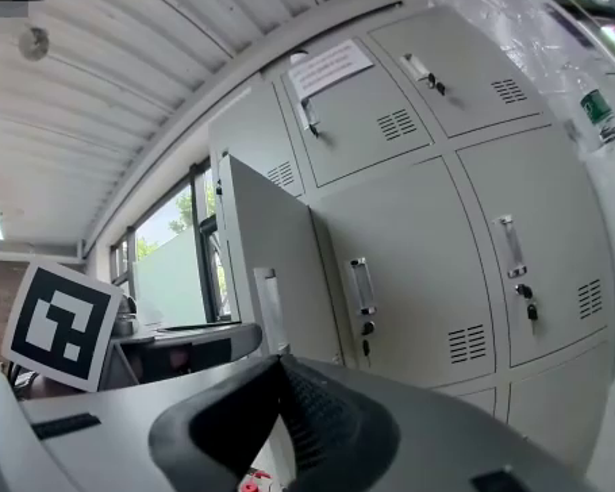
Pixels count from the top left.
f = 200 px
Seen from the camera, pixel [438, 277] lies at a depth of 1 ft.
Looking at pixel [175, 280] and pixel [206, 112], what sits nearer the lens is pixel [206, 112].
The depth at pixel [135, 187] is 6 ft.
